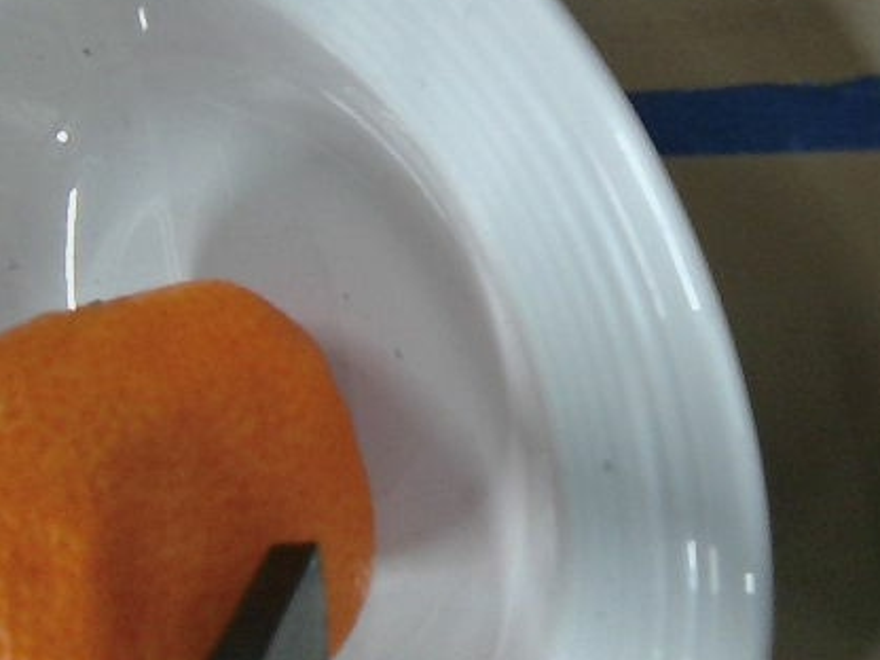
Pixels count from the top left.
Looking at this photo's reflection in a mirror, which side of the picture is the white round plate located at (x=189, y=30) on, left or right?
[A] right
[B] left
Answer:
A
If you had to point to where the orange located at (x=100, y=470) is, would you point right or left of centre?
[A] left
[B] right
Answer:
A
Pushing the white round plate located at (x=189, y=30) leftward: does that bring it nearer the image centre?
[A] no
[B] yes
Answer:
A
